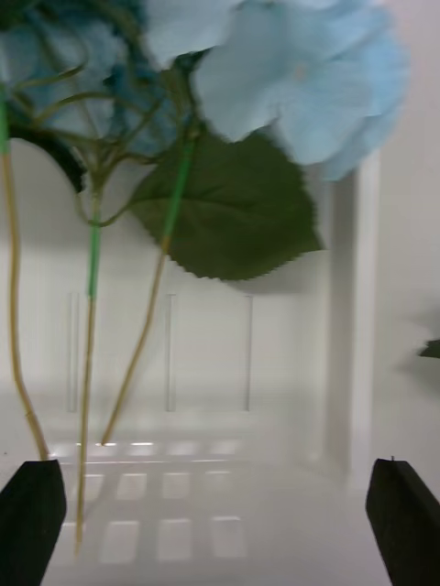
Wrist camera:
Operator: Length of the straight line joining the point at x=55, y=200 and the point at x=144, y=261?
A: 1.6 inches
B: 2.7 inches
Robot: B
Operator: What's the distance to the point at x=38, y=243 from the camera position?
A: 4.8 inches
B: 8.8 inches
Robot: B
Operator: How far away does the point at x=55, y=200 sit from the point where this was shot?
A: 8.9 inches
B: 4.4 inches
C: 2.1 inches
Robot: A
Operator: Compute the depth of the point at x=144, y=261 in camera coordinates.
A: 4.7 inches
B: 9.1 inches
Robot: B
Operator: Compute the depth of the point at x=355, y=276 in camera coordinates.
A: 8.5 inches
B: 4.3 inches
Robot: A
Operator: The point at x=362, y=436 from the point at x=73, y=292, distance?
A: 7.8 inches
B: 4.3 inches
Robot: A
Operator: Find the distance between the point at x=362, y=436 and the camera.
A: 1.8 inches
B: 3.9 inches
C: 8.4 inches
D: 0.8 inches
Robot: C
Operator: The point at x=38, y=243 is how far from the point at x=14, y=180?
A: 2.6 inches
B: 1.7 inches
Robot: B
